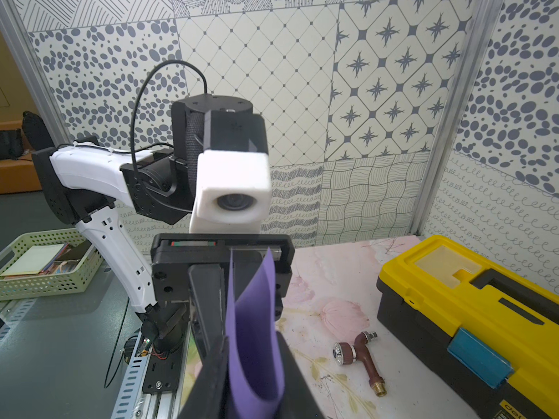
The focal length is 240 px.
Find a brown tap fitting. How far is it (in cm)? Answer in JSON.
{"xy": [345, 354], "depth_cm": 48.1}
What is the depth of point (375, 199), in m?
0.77
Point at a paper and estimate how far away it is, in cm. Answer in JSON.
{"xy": [40, 254], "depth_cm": 78.8}
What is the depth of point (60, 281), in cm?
67.5
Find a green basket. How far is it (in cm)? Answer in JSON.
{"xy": [0, 289], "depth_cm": 67.5}
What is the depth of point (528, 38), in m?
0.47
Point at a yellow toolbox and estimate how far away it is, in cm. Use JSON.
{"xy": [492, 332], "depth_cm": 35.2}
